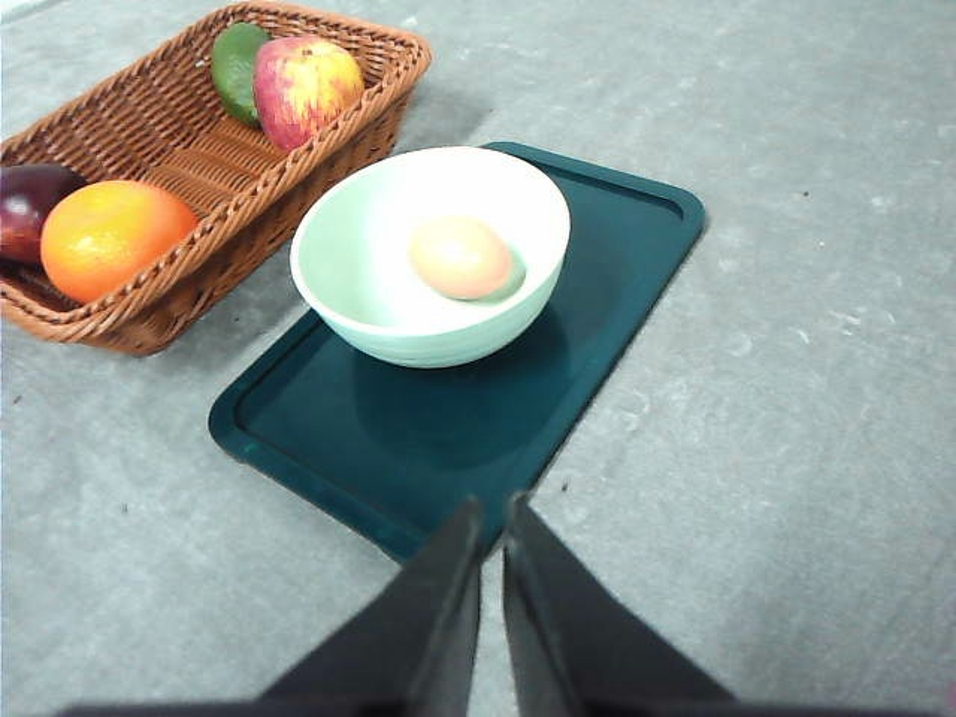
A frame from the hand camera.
From the image, the width of the egg at (462, 259) is estimated at 57 mm.
The camera sees the tray at (448, 432) at a depth of 321 mm.
From the viewpoint of this photo, the green bowl at (374, 293) is 361 mm away.
